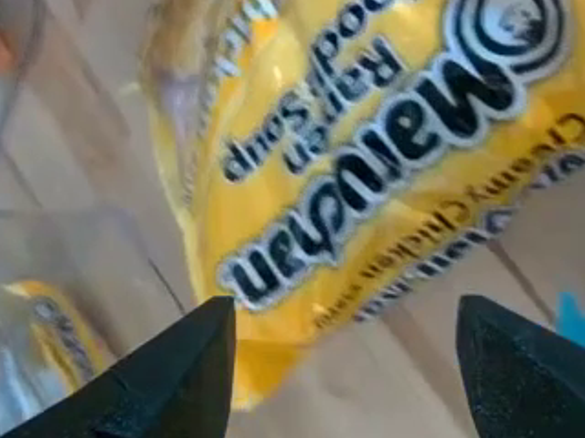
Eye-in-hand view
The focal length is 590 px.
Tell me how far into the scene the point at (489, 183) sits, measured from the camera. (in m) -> 0.105 m from the camera.
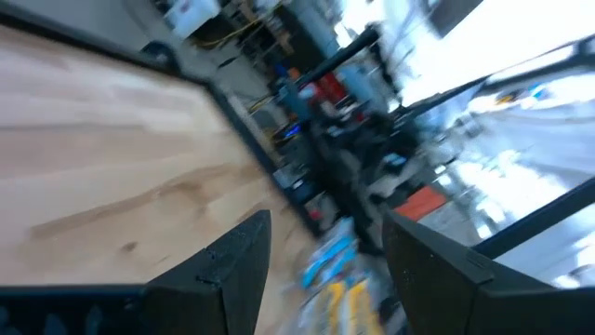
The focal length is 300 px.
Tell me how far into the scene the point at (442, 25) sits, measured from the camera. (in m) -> 3.604 m from the camera.
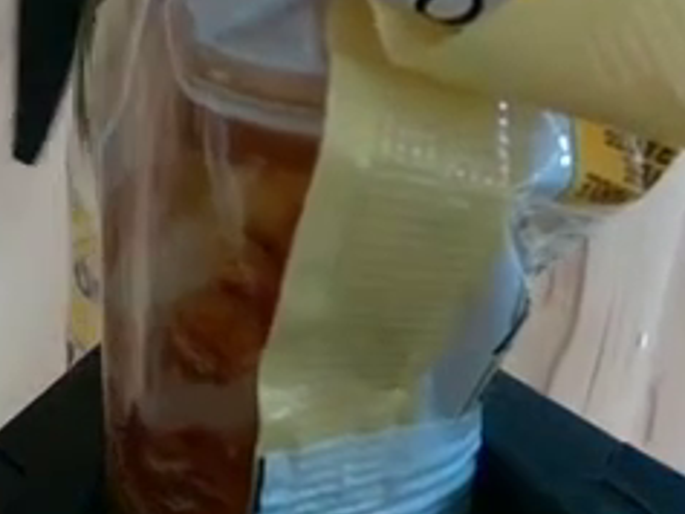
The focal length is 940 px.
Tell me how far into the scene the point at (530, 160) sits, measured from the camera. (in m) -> 0.063 m from the camera.
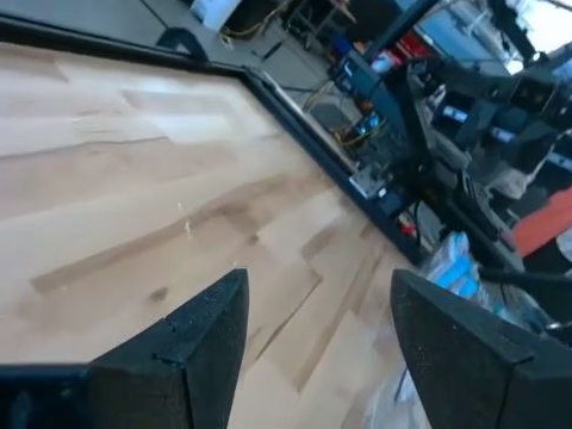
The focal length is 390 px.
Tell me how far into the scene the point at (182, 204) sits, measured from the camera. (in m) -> 0.363 m from the camera.
